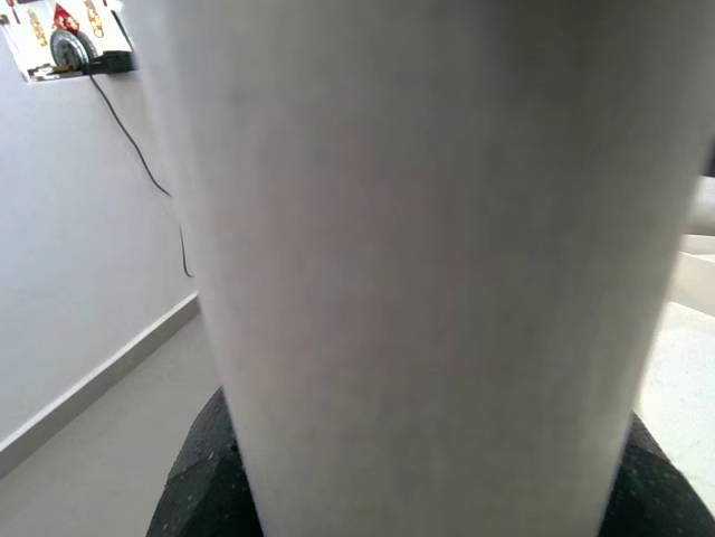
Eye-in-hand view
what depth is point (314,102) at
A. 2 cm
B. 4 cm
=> B
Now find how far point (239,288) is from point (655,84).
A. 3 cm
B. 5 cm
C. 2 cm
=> B
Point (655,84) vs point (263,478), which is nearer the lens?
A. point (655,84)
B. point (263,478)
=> A
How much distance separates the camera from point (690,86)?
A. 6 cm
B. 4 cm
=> B
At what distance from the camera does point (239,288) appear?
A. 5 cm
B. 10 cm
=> A
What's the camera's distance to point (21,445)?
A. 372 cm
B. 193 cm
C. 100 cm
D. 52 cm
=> C
